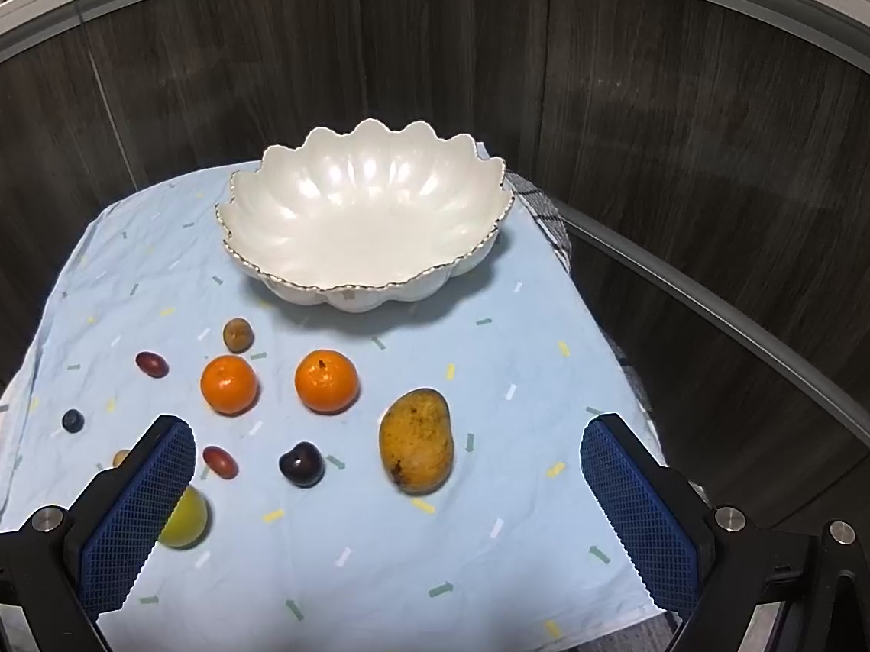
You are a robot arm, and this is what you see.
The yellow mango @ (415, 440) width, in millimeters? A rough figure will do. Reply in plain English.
The yellow mango @ (415, 440) measures 48 mm across.
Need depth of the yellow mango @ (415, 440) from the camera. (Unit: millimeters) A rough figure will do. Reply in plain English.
From the viewpoint of this photo, the yellow mango @ (415, 440) is 285 mm away.
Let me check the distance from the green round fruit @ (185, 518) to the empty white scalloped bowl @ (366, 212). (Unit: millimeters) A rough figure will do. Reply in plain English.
A string stretched from the green round fruit @ (185, 518) to the empty white scalloped bowl @ (366, 212) would measure 366 mm.
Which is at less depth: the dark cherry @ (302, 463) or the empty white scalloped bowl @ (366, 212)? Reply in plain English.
Between the dark cherry @ (302, 463) and the empty white scalloped bowl @ (366, 212), the lens is nearest to the dark cherry.
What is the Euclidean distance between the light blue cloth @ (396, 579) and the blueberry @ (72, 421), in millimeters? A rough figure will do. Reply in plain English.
A straight line from the light blue cloth @ (396, 579) to the blueberry @ (72, 421) would be 294 mm long.
